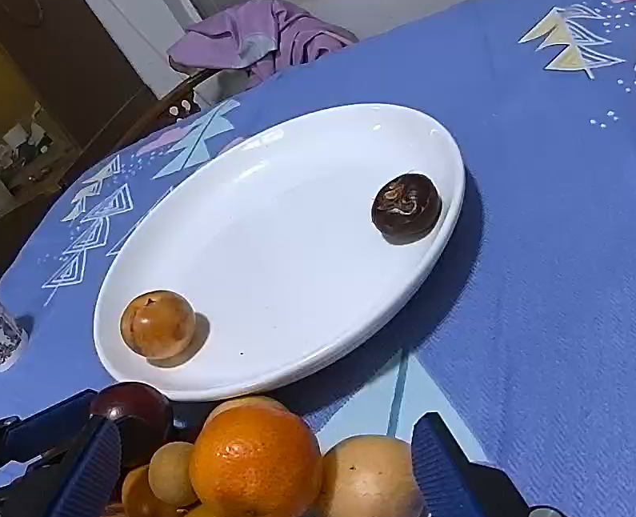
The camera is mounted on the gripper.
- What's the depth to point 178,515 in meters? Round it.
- 0.19 meters
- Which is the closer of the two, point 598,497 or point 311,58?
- point 598,497
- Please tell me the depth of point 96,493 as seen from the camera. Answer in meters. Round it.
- 0.09 meters
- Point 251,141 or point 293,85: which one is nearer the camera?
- point 251,141
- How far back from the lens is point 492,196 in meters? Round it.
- 0.28 meters
